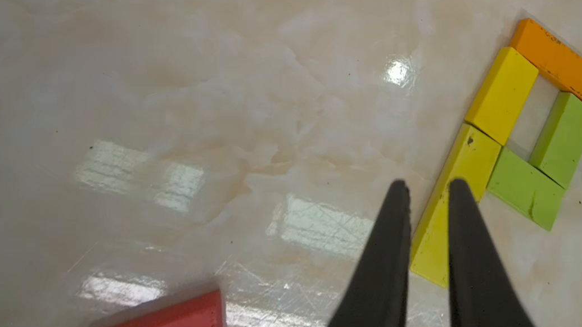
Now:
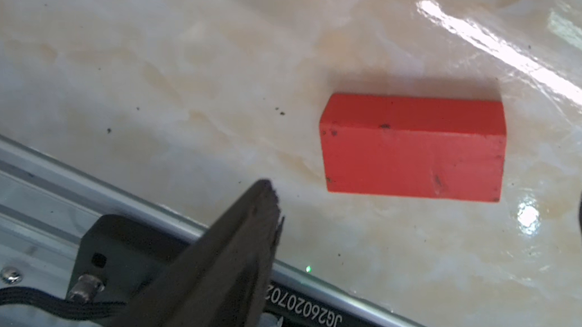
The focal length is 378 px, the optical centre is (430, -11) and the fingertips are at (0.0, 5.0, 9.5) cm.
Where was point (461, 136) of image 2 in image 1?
[185, 319]
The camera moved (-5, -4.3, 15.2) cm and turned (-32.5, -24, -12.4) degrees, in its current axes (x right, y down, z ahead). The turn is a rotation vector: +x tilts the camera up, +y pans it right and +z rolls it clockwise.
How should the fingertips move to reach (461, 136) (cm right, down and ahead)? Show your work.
Same point in image 1: (185, 319)
Lens distortion: small, but non-square pixels can throw off triangulation
Estimated depth: about 12.0 cm
Right of the camera: about 1.0 cm
Down from the camera: about 4.4 cm
From the fingertips = (right, down, depth) - fingertips = (1.0, 4.4, 12.0) - (0.0, 5.0, 9.5) = (1.0, -0.6, 2.5) cm
If I closed now, would that point be between the fingertips? no
